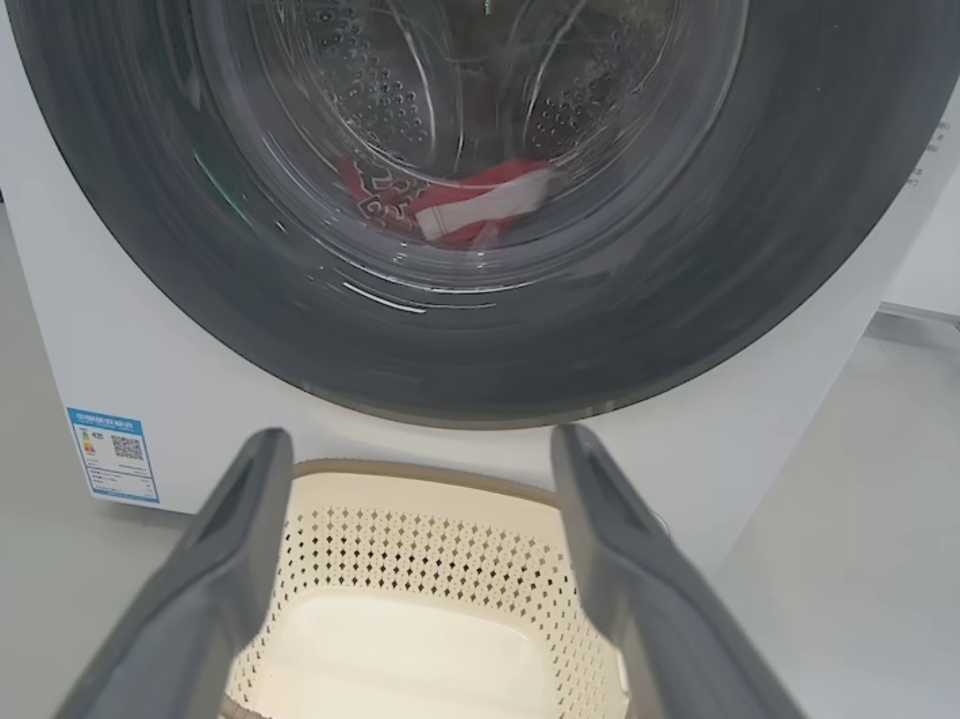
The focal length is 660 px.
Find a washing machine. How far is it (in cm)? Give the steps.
Pixel: (468, 127)
Edges: (8, 211), (924, 211)
Size in pixels = 924 - 8 = 916 px
True size: about 48.6 cm
Depth = focal length * true size / size in pixels = 660 * 48.6 / 916 = 35.0 cm
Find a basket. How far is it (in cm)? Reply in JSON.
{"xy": [426, 688], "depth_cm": 45.9}
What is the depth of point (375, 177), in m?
0.36
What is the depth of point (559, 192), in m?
0.34
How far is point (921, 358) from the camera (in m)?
0.87
